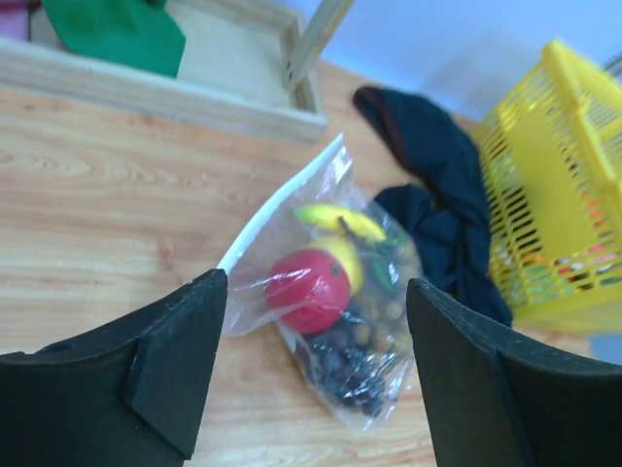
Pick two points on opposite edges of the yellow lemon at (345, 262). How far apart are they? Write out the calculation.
Real size ≈ 6.2 cm
Endpoints: (320, 236), (363, 280)
Size in the image = sqrt((363 - 320)^2 + (280 - 236)^2) = 62 px
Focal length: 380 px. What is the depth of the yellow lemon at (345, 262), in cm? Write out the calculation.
Depth = focal length * real size / size in the image = 380 * 6.2 / 62 = 38.0 cm
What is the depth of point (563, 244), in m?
0.536
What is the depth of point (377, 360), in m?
0.372
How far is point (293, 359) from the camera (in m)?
0.419
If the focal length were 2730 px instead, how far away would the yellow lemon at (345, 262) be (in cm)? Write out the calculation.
Depth = focal length * real size / size in the image = 2730 * 6.2 / 62 = 273.0 cm
